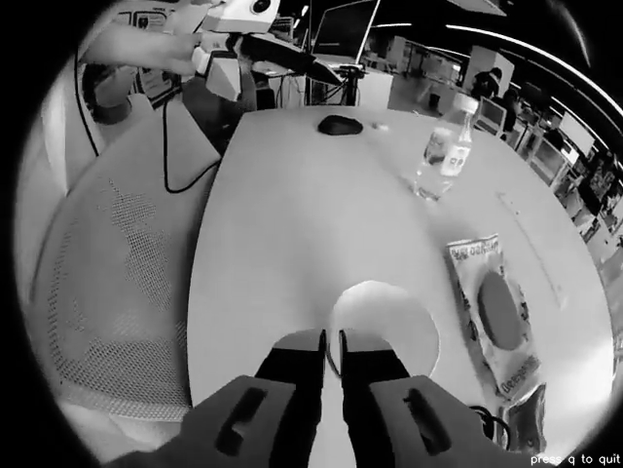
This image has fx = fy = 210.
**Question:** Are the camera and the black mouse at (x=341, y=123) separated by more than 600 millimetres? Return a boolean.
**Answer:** False

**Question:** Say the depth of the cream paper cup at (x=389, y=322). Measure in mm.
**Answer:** 115

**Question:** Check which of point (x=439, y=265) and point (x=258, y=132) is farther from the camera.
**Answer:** point (x=258, y=132)

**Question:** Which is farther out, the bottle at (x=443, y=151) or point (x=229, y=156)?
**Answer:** point (x=229, y=156)

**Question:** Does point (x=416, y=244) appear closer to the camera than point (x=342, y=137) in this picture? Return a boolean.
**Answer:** True

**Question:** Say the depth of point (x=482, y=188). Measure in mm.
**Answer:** 339

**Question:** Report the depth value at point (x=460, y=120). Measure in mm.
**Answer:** 182

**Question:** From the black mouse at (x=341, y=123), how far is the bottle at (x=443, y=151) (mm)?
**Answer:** 255

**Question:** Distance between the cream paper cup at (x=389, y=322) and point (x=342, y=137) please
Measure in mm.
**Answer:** 394

